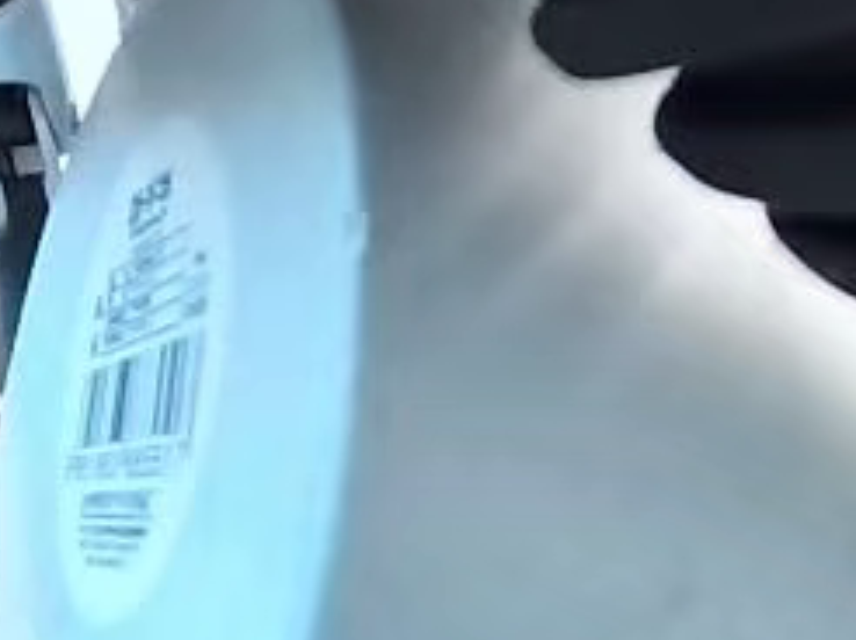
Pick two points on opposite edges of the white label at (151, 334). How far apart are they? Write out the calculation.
True span ≈ 3.9 cm
Endpoints: (104, 619), (187, 121)
Apparent span = √((187 - 104)² + (619 - 121)²) = 505 px
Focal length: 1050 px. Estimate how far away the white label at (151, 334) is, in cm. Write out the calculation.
Distance from the camera = focal length × true span / apparent span = 1050 × 3.9 / 505 = 8.1 cm
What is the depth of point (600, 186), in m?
0.073
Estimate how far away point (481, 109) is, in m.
0.070
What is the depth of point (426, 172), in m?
0.067
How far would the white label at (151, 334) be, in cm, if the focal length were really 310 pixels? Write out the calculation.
Distance from the camera = focal length × true span / apparent span = 310 × 3.9 / 505 = 2.4 cm
